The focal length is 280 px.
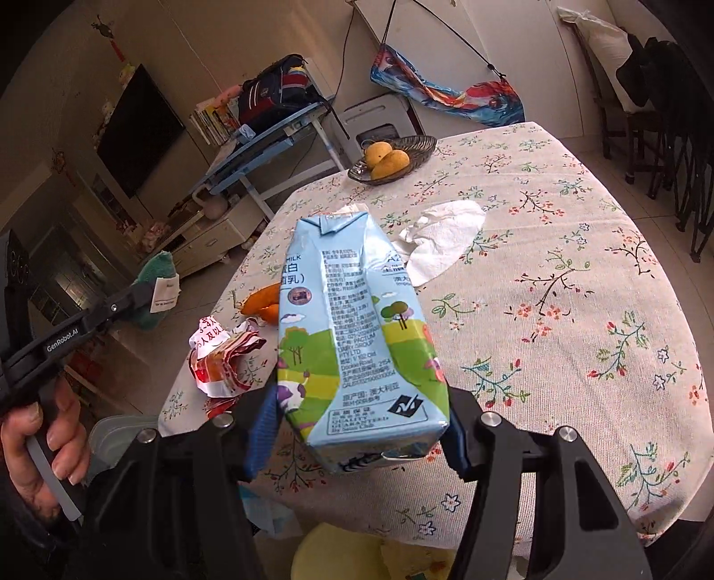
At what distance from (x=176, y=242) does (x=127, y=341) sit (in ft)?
5.265

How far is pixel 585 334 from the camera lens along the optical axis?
11.7 cm

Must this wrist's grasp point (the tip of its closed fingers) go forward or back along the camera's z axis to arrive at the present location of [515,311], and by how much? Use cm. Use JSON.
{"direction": "forward", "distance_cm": 2.6}

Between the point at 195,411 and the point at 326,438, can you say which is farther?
the point at 195,411

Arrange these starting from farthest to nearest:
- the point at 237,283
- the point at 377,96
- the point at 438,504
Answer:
1. the point at 377,96
2. the point at 237,283
3. the point at 438,504

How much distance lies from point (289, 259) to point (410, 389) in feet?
0.277

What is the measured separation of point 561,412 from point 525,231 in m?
0.151

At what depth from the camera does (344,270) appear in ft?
0.414

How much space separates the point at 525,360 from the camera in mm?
131

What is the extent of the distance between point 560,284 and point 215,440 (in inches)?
7.89

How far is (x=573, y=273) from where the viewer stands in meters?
0.145

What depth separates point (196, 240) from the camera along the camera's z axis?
65.49 inches

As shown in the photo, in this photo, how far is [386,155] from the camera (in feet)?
1.187

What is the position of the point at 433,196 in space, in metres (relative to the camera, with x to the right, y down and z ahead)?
(0.089, -0.118, 0.292)

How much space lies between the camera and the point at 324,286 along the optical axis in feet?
0.397

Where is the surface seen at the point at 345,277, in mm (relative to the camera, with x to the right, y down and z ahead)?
(-5, -10, 123)

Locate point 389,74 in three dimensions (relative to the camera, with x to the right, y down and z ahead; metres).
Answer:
(0.131, -0.907, 0.826)

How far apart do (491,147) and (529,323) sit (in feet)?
0.976

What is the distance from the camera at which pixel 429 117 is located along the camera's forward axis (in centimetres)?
96.9

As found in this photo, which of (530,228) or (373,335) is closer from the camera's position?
(373,335)

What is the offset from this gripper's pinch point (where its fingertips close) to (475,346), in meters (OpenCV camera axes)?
(0.071, -0.008, 0.026)

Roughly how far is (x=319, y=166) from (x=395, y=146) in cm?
101.8

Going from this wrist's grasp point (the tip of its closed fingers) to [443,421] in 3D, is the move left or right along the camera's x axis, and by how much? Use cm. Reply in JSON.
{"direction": "right", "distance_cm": 2.6}

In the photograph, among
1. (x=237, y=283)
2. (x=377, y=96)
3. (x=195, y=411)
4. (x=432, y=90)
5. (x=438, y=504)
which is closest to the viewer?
(x=438, y=504)

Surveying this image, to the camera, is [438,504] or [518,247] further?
[518,247]

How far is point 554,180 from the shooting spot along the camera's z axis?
0.210 m

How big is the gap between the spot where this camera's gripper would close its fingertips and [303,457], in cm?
7.8
